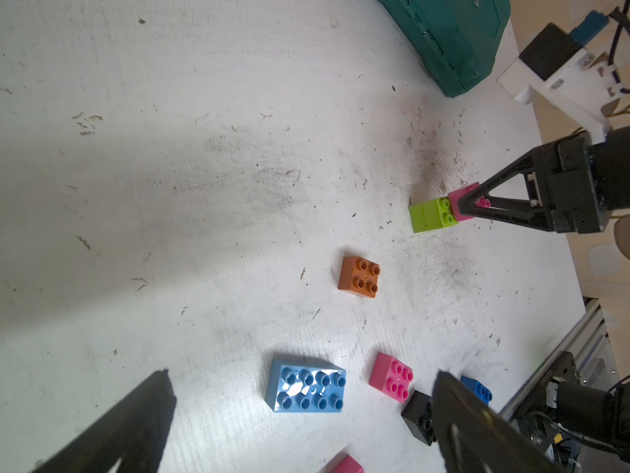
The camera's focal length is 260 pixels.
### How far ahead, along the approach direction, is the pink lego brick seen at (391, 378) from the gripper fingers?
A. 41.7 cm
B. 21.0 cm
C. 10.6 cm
C

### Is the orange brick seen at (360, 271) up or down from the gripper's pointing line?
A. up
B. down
B

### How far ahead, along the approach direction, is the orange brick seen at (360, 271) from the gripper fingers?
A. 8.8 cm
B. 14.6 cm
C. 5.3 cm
B

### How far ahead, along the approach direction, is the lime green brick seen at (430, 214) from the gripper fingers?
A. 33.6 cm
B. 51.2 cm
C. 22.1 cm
C

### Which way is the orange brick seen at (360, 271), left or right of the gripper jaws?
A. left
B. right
B

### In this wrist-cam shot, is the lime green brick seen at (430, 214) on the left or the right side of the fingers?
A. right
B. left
A

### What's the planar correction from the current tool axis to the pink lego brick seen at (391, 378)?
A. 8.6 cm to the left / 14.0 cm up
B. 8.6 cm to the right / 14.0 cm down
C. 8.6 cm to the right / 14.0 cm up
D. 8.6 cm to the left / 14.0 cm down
B

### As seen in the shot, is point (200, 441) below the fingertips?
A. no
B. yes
B

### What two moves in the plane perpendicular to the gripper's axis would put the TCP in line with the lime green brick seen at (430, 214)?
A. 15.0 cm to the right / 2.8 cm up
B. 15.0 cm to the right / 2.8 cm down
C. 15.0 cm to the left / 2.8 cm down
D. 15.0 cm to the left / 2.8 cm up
B

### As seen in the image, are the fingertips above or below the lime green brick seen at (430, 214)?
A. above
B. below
B

